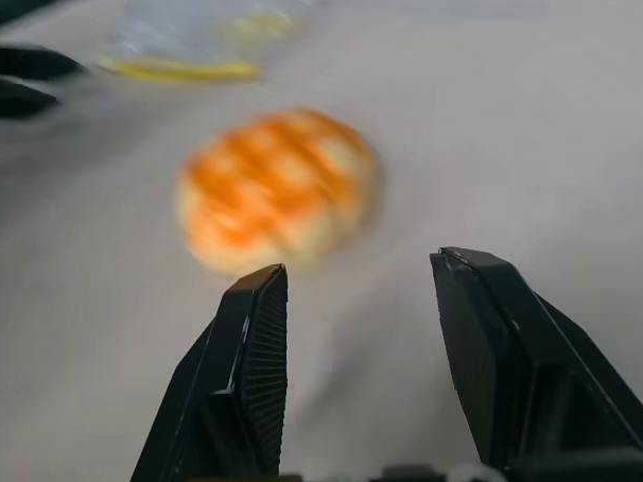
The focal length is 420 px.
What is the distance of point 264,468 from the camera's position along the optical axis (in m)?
0.069

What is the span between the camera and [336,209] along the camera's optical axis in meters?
0.174

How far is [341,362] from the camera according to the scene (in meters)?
0.129

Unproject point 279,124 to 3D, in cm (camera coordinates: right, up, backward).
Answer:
(-1.9, 5.4, -19.4)

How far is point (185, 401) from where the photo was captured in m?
0.062

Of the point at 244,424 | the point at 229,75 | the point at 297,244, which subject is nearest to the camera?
the point at 244,424

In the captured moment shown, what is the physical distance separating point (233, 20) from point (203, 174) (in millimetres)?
246

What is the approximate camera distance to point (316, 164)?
0.177 meters

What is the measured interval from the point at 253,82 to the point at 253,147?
5.08 inches

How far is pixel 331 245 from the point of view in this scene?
18.0 cm

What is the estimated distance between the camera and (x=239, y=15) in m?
0.367

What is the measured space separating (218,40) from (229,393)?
0.350 meters

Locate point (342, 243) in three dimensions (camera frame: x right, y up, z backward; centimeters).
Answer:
(0.9, -0.1, -18.1)

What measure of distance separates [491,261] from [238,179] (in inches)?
4.76

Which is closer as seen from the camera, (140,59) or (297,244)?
(297,244)

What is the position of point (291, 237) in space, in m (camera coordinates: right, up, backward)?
(-0.012, 0.001, -0.168)

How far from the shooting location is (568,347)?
0.206 ft

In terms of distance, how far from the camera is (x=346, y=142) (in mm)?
190

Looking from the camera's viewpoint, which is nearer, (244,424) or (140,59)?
(244,424)

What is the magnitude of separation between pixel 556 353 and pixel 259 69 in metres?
0.290

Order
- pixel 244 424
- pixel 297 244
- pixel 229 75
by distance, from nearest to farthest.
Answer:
pixel 244 424 → pixel 297 244 → pixel 229 75

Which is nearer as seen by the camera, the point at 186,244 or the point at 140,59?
the point at 186,244
